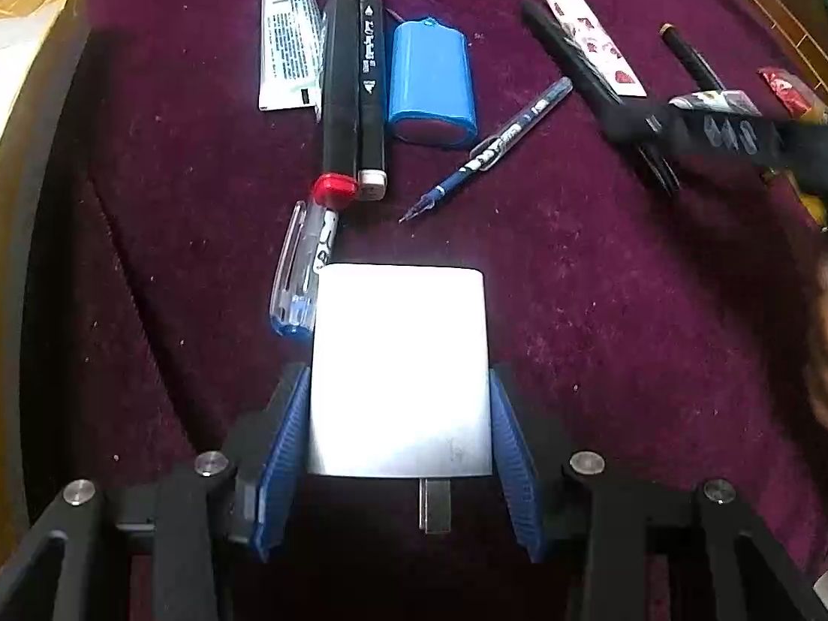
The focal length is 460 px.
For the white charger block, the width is 4.1 centimetres.
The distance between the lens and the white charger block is 10.1 centimetres.
